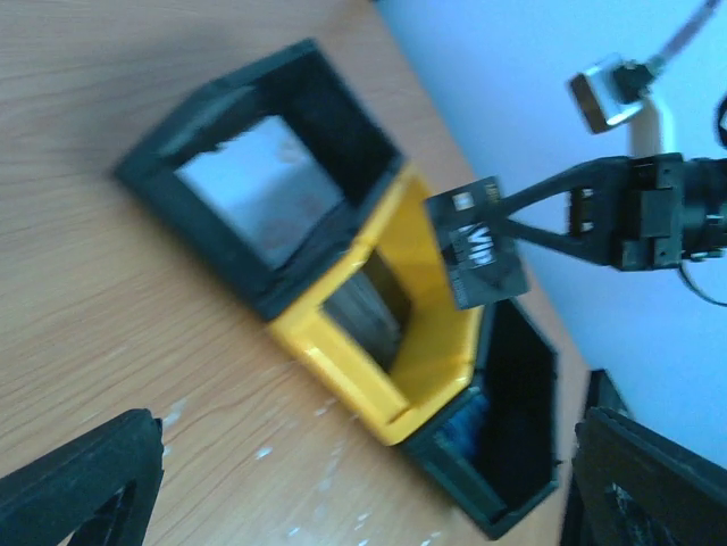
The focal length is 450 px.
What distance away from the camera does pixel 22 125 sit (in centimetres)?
23.6

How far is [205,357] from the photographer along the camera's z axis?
0.847 ft

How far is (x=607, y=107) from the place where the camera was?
26.7 centimetres

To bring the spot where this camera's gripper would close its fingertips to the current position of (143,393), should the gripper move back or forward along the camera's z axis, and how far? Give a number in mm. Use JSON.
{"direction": "forward", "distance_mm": 132}

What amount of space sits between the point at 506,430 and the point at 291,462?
0.695 feet

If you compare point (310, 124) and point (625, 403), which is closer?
point (310, 124)

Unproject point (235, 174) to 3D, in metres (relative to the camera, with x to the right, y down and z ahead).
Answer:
(-0.087, -0.070, 0.311)

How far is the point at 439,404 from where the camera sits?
293 millimetres

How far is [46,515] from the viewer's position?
2.48 inches

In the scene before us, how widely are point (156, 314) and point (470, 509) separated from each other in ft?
0.835

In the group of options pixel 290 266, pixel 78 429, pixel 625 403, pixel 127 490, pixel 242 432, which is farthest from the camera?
pixel 625 403

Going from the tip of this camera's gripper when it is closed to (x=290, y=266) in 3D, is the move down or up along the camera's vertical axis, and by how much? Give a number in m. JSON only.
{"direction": "up", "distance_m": 0.040}

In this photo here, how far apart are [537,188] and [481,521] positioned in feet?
0.788

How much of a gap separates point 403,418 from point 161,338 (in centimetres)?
15.7

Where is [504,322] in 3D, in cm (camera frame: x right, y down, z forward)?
(13.5, 4.5, 41.4)

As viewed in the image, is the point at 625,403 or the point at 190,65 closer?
the point at 190,65

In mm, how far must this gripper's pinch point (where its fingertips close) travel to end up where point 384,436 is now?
212

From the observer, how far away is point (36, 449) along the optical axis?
18.9 centimetres

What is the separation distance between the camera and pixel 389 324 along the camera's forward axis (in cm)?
36.8

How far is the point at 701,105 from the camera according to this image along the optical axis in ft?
1.815

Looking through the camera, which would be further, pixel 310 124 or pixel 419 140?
pixel 419 140

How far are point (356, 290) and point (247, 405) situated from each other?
128 millimetres

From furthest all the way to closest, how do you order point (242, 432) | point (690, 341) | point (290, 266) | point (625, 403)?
point (625, 403), point (690, 341), point (290, 266), point (242, 432)

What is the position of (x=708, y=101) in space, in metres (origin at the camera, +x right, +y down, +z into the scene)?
(0.435, -0.215, 0.549)

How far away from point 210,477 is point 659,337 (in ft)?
2.277

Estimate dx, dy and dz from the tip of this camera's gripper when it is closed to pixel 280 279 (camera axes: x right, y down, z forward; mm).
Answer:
(-49, -32, 169)

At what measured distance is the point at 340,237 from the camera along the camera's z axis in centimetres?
26.6
